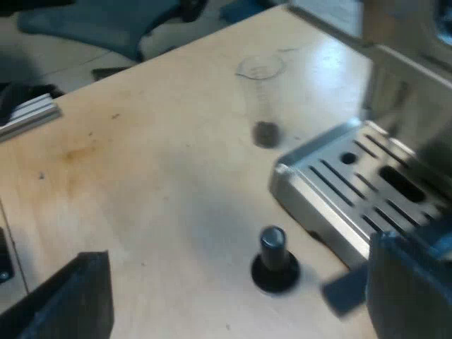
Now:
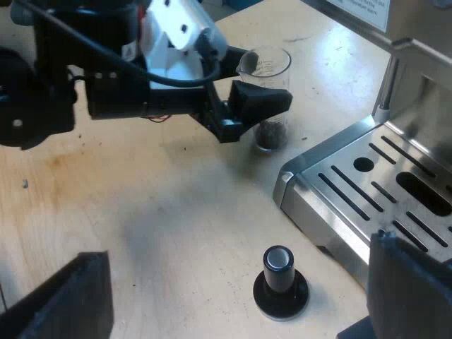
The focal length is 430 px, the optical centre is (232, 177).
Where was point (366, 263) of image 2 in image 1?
[350, 242]
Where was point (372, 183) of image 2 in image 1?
[356, 174]
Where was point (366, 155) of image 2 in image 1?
[351, 150]
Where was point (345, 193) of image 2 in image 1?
[332, 184]
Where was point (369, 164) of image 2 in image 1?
[354, 158]
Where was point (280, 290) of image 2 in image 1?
[274, 268]
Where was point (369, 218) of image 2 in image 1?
[353, 205]
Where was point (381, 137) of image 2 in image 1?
[366, 136]
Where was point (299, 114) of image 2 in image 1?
[292, 116]
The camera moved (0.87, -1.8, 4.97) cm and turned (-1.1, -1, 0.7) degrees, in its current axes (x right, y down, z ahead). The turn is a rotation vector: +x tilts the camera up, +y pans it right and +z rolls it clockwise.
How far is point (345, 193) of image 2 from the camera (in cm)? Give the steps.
In image 1: (332, 184)
Lens distortion: small
Without the rotation = (332, 184) rotated by (1.1, 1, -0.7) degrees = (340, 174)
Disparity in y = 174 − 193 = -19 px
Pixels from centre = 174 − 177 = -3 px
Depth = (focal length × move down − pixels from centre × move ahead) / disparity = (430 × (-1.8) − (-3) × 4.97) / (-19) = (-774 − (-14.91)) / (-19) = -759.09 / (-19) = 40.0 cm
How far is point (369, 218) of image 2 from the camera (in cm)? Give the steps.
In image 1: (353, 205)
Lens distortion: small
Without the rotation = (353, 205) rotated by (1.1, 1, -0.7) degrees = (361, 195)
Disparity in y = 195 − 218 = -23 px
Pixels from centre = 195 − 177 = 18 px
Depth = (focal length × move down − pixels from centre × move ahead) / disparity = (430 × (-1.8) − 18 × 4.97) / (-23) = (-774 − 89.46) / (-23) = -863.46 / (-23) = 37.5 cm
